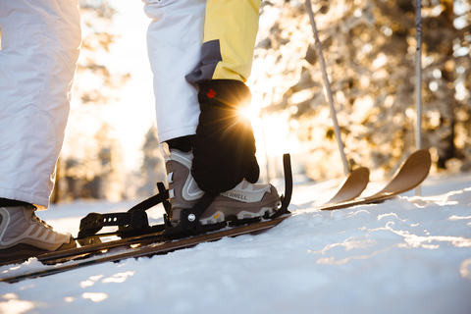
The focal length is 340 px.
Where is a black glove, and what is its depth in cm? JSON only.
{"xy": [224, 137], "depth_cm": 75.4}
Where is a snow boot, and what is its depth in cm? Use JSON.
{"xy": [223, 202], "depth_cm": 80.8}
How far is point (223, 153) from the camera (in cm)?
74.8
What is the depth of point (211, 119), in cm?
75.1
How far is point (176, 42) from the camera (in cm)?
79.5
